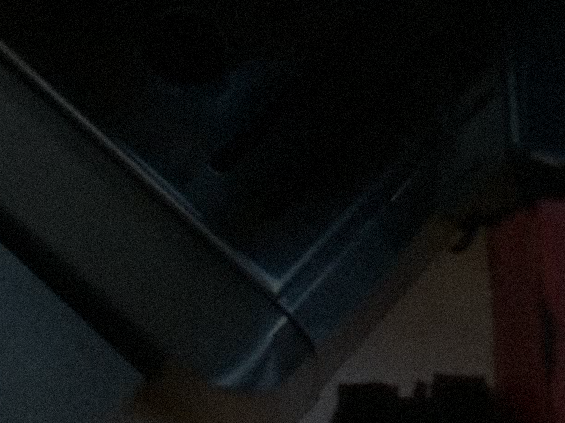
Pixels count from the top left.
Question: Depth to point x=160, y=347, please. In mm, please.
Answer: 241 mm

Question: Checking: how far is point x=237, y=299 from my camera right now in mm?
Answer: 243 mm

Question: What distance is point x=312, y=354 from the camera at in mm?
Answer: 249 mm

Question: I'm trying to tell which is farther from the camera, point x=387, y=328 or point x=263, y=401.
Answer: point x=387, y=328

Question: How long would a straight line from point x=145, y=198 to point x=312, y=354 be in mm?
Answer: 50 mm

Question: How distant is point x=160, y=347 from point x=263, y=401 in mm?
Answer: 27 mm

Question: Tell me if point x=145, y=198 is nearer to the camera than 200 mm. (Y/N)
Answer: N

